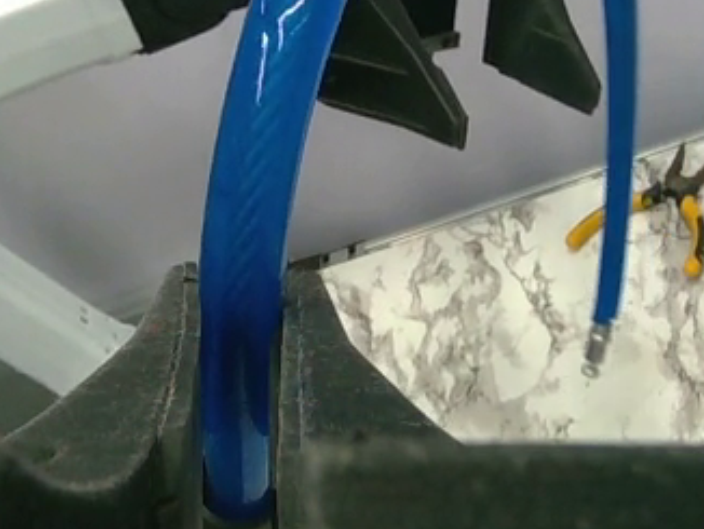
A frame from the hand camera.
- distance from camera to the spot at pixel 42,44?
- approximately 0.438 meters
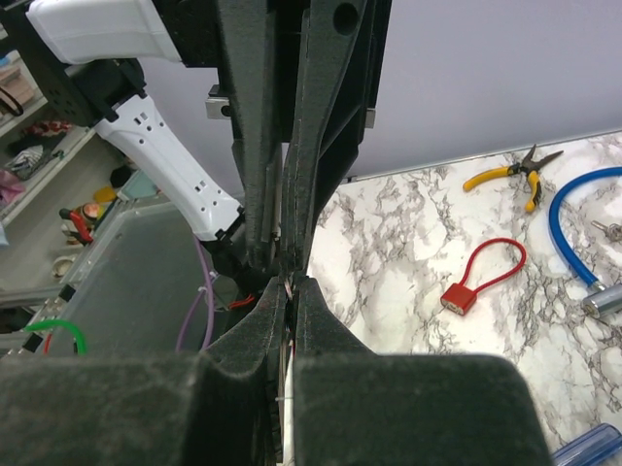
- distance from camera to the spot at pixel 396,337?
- approximately 0.487 meters
